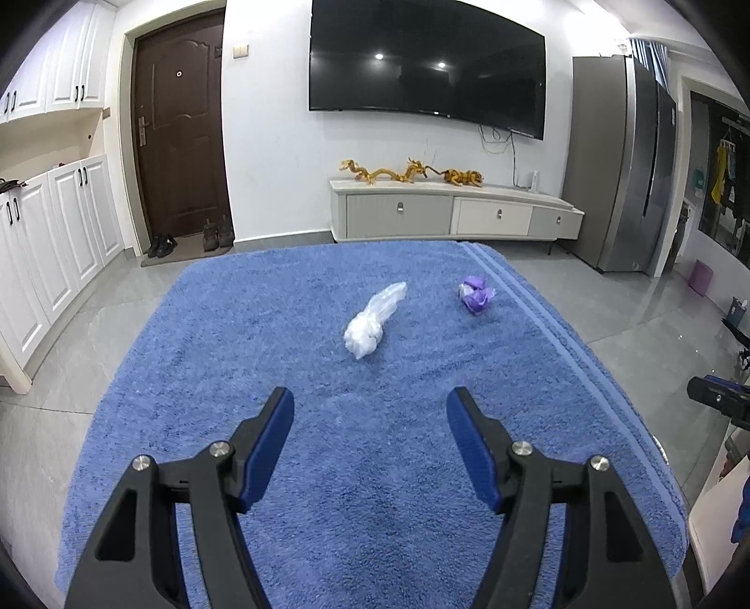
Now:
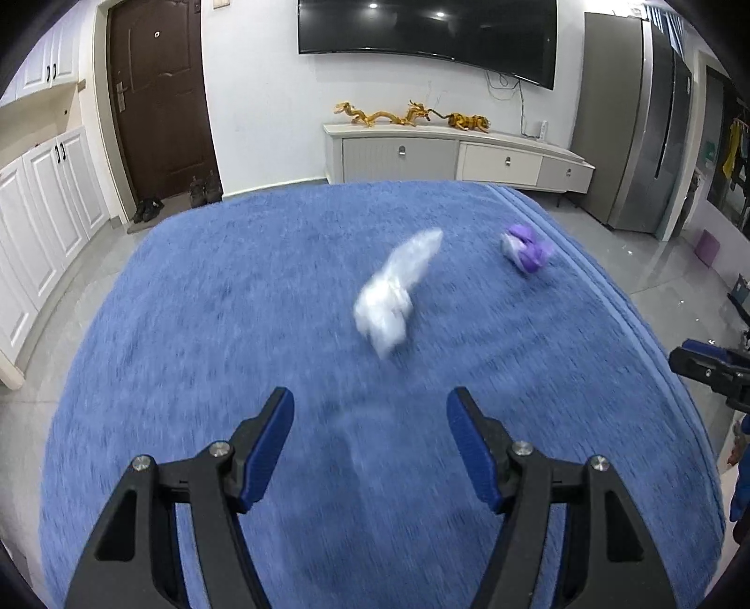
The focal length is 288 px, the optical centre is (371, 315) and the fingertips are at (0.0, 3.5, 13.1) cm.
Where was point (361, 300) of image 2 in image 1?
[348, 329]
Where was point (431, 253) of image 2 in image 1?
[398, 299]
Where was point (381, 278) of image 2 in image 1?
[363, 314]
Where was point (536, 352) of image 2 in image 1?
[473, 366]
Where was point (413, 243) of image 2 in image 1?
[386, 292]
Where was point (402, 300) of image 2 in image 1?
[376, 329]
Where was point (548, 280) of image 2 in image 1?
[494, 317]
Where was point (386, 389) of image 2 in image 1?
[362, 383]
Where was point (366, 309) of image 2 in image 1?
[351, 333]
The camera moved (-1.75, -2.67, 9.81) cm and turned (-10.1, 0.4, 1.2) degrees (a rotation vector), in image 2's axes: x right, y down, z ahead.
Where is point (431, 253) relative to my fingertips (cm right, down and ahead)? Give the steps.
In image 1: (398, 299)
Lens distortion: small
Corrected for the turn = (398, 299) rotated by (10.1, -0.4, -1.2) degrees = (396, 246)
Parallax in x = 396 - 431 = -35 px
Pixels from centre = 396 - 371 = 25 px
Depth = (focal length × move right - pixels from centre × move ahead) / parallax = (288 × (-1.75) - 25 × 9.81) / (-35) = (-504 - 245.25) / (-35) = -749.25 / (-35) = 21.4 cm
Right of the camera ≈ 4.7 cm
Down from the camera ≈ -4.8 cm
From the fingertips = (right, down, depth) - fingertips = (4.7, -4.8, 21.4) - (0.0, 3.5, 13.1) = (4.7, -8.3, 8.3) cm
Between the fingers? no
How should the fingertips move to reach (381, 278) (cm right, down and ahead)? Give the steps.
In image 1: (363, 314)
Lens distortion: small
Corrected for the turn = (363, 314) rotated by (10.1, -0.4, -1.2) degrees = (360, 263)
Parallax in x = 360 - 381 = -21 px
Pixels from centre = 360 - 371 = -11 px
Depth = (focal length × move right - pixels from centre × move ahead) / parallax = (288 × (-1.75) - (-11) × 9.81) / (-21) = (-504 - (-107.91)) / (-21) = -396.09 / (-21) = 18.9 cm
Right of the camera = (x - centre x) × depth / focal length = (381 - 371) × 18.9 / 288 = 0.7 cm
Down from the camera = (y - centre y) × depth / focal length = (278 - 315) × 18.9 / 288 = -2.4 cm
From the fingertips = (right, down, depth) - fingertips = (0.7, -2.4, 18.9) - (0.0, 3.5, 13.1) = (0.7, -5.9, 5.8) cm
Between the fingers? no
